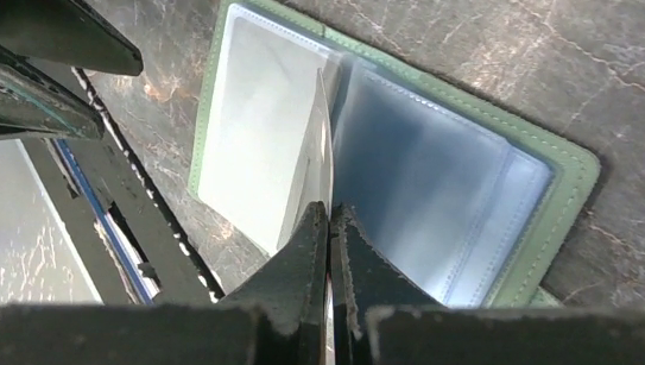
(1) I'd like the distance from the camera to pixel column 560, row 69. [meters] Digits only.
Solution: 0.13
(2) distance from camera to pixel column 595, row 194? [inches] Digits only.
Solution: 5
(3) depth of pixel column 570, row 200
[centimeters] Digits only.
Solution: 14
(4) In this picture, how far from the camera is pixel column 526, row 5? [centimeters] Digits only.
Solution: 14
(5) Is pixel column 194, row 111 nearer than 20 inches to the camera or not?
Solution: yes
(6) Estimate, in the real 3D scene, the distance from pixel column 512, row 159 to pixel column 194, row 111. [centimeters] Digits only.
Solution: 16
